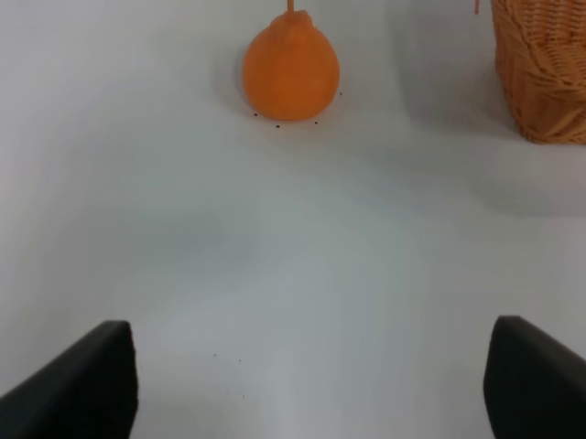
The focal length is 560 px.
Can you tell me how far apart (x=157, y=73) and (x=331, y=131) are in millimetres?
175

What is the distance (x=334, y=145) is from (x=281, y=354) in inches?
7.32

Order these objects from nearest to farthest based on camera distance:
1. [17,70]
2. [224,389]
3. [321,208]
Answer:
[224,389], [321,208], [17,70]

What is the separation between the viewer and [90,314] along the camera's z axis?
39.0cm

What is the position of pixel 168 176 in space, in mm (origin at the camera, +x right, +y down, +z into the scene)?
(-100, -33, 455)

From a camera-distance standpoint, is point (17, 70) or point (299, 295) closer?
point (299, 295)

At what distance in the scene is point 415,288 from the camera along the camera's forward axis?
15.56 inches

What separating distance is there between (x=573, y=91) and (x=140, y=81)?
0.358 meters

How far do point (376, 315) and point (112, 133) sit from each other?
27.3cm

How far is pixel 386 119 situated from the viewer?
484 mm

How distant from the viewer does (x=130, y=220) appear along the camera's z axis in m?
0.432

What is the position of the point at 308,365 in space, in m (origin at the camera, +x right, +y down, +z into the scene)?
(0.011, 0.098, 0.366)

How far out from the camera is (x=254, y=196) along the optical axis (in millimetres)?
443

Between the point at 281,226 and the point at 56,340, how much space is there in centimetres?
17.6

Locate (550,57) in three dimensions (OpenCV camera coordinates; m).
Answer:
(0.231, -0.142, 0.502)

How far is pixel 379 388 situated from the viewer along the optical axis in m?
0.357

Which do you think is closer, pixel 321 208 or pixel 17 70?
pixel 321 208

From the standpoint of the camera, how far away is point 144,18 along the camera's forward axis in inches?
22.19

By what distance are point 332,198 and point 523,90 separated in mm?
165

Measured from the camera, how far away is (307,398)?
0.355 metres

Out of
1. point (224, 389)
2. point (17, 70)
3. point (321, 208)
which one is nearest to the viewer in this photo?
point (224, 389)

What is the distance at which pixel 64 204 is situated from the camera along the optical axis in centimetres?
44.2
